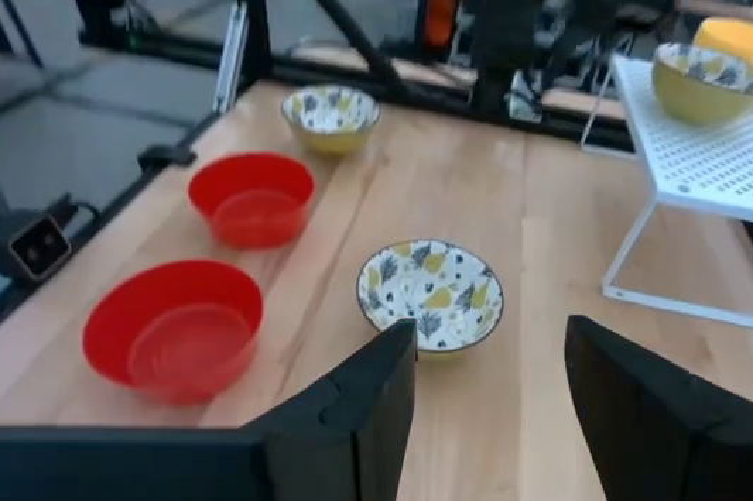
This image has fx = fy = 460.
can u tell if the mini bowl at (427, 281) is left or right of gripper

Left.

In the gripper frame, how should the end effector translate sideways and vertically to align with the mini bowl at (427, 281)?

Left by 0.024 metres; down by 0.116 metres.

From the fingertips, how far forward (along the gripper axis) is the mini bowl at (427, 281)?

0.298 metres.

